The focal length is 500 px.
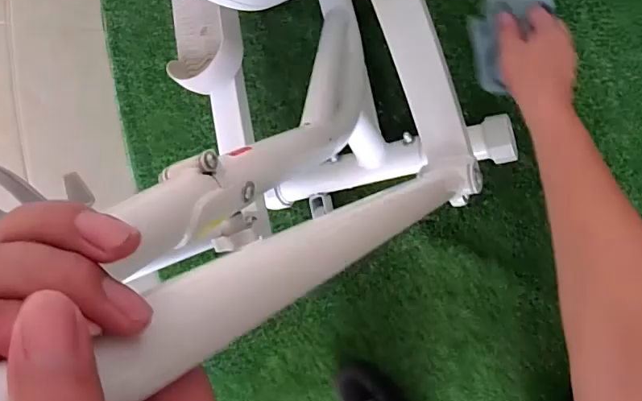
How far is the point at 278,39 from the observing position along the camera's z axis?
85.5cm

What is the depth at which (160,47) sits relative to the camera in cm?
100.3

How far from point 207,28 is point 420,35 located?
14.51 inches

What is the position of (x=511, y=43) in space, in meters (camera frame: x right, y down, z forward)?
(0.181, -0.157, 0.440)

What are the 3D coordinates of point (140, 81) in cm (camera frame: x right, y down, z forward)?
(-40.1, -27.8, 104.4)

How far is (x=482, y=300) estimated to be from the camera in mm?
728

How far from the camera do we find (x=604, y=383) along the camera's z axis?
0.832 ft

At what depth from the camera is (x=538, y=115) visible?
15.84 inches

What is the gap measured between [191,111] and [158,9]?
0.262 m

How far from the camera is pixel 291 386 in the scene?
3.120ft

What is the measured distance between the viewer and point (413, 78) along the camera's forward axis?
517mm

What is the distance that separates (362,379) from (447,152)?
0.475 metres

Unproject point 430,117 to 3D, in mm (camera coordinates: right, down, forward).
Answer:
(117, -91, 525)

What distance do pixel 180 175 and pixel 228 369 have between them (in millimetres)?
798

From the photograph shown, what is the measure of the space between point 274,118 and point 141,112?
35.5cm

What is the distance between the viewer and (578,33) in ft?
2.054

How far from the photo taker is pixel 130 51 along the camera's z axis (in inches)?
41.37
